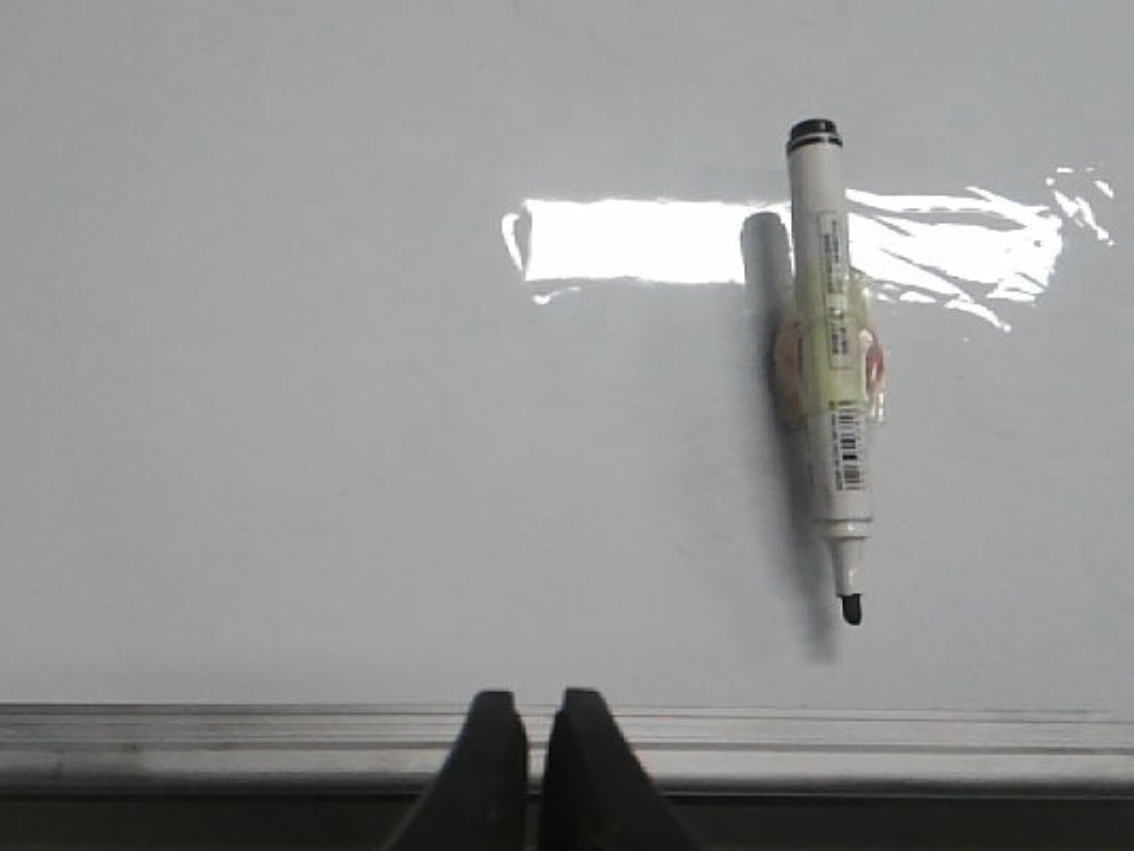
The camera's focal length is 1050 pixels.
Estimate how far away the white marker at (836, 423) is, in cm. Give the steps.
True span ≈ 13.9 cm
Edges: (816, 119), (850, 622)
Span in pixels = sqrt((850 - 816)^2 + (622 - 119)^2) = 504 px
Distance = focal length * true span / span in pixels = 1050 * 13.9 / 504 = 29.0 cm
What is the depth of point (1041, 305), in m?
0.316
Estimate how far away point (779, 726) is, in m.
0.276
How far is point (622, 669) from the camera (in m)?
0.278
